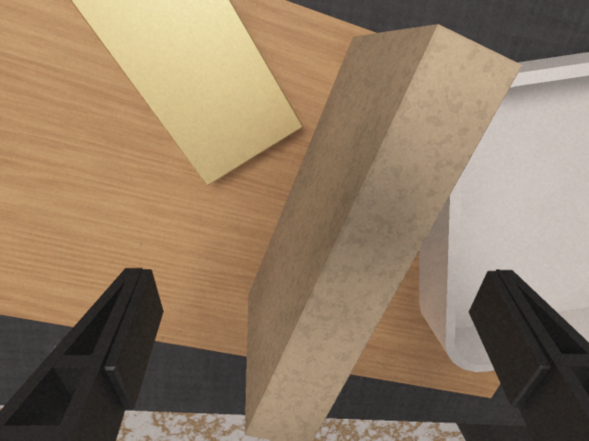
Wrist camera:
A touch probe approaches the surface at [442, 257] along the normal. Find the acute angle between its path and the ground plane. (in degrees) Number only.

0

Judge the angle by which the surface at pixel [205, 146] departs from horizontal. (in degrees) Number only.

0

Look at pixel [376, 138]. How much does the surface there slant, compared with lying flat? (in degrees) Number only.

90

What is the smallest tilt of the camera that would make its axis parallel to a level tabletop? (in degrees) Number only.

66

